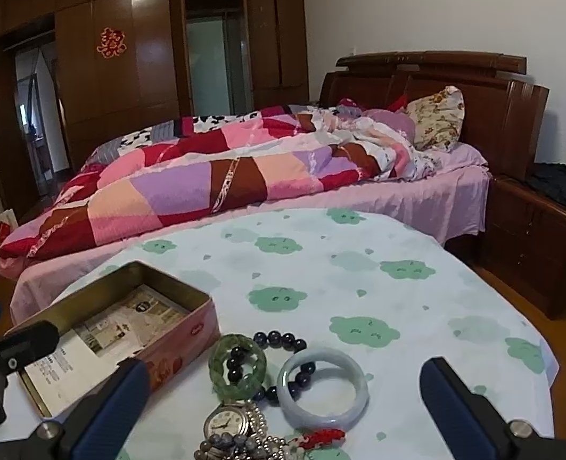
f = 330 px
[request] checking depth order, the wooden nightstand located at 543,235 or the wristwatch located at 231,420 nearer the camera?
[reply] the wristwatch
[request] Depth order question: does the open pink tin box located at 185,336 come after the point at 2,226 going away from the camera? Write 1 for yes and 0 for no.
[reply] 0
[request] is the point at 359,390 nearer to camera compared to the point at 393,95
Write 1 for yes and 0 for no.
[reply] 1
